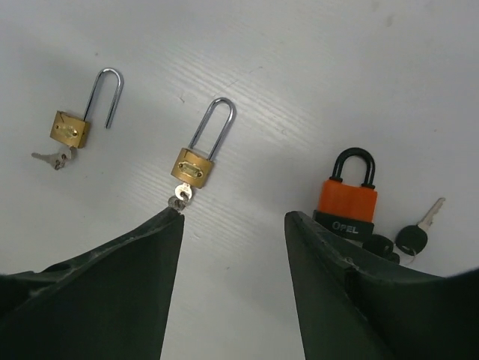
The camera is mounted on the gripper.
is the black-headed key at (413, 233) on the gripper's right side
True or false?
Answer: True.
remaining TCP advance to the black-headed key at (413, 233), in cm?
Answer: 3.9
